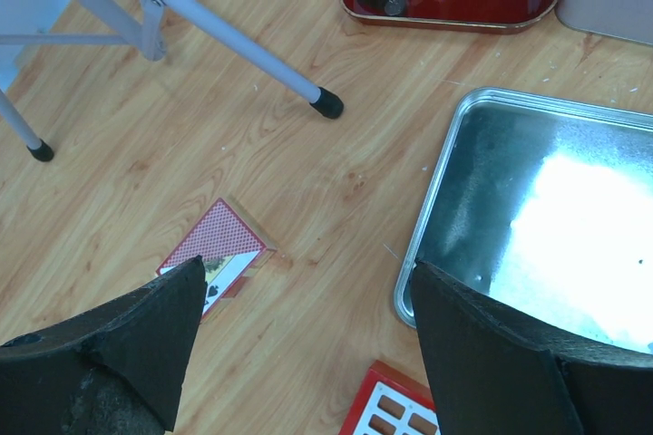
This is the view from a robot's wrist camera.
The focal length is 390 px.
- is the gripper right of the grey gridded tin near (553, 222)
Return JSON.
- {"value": false}
